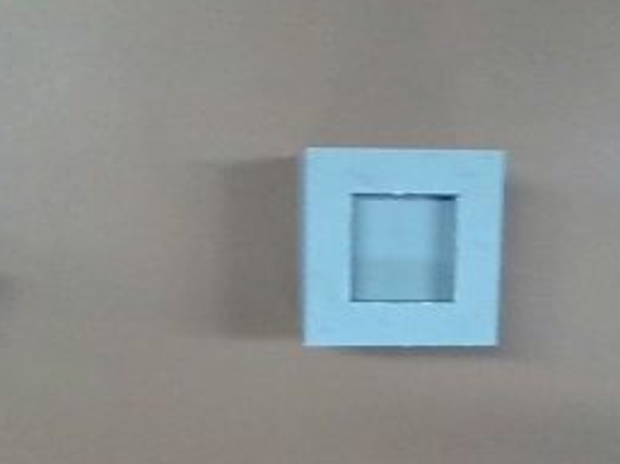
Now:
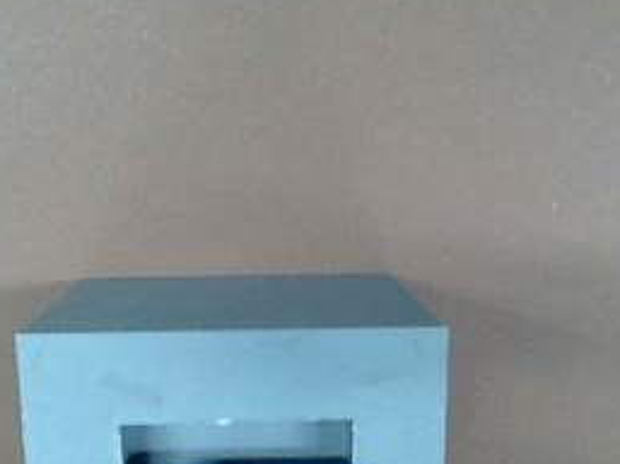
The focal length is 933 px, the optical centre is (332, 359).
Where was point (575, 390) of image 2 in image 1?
[566, 227]
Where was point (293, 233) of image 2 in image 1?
[412, 132]
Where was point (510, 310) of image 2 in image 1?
[529, 179]
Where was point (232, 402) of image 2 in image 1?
[403, 183]
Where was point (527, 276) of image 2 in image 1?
[538, 160]
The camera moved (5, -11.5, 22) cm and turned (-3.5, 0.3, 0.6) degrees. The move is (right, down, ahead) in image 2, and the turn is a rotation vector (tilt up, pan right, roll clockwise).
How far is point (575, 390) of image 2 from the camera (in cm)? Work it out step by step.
In image 1: (566, 227)
Lens distortion: small
Without the rotation = (566, 227) rotated by (3.5, -0.3, -0.6) degrees = (562, 166)
Disparity in y = 166 − 390 = -224 px
Pixels from centre = 166 − 359 = -193 px
Depth = (focal length × move down − pixels from centre × move ahead) ÷ disparity = (933 × (-11.5) − (-193) × 22) ÷ (-224) = (-10729.5 − (-4246)) ÷ (-224) = -6483.5 ÷ (-224) = 28.9 cm
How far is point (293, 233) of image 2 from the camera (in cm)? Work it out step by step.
In image 1: (412, 132)
Lens distortion: small
Without the rotation = (412, 132) rotated by (3.5, -0.3, -0.6) degrees = (406, 70)
Disparity in y = 70 − 233 = -163 px
Pixels from centre = 70 − 359 = -289 px
Depth = (focal length × move down − pixels from centre × move ahead) ÷ disparity = (933 × (-11.5) − (-289) × 22) ÷ (-163) = (-10729.5 − (-6358)) ÷ (-163) = -4371.5 ÷ (-163) = 26.8 cm
